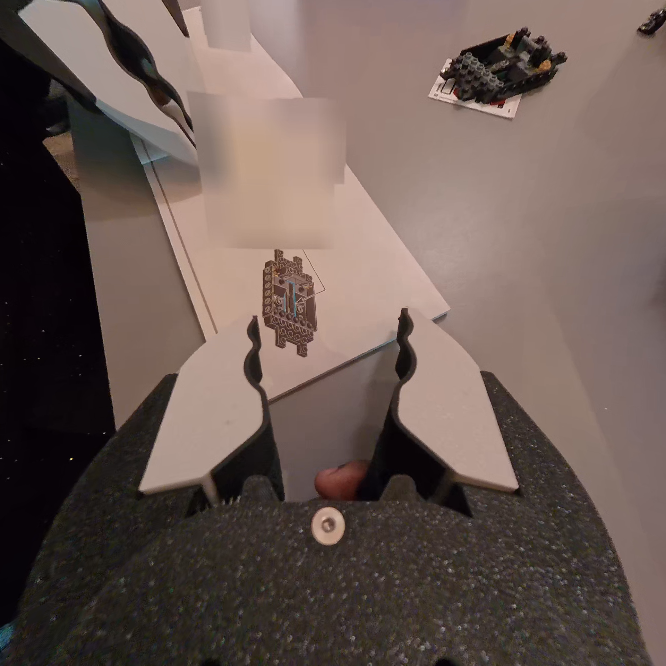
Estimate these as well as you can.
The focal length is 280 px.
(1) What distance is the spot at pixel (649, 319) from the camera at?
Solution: 15 cm
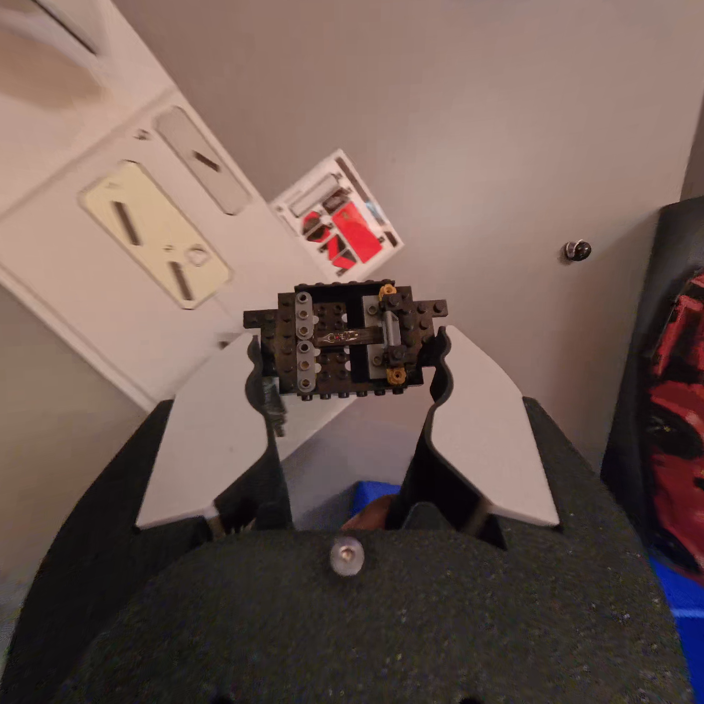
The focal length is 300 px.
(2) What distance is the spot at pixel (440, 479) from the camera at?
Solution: 7 cm
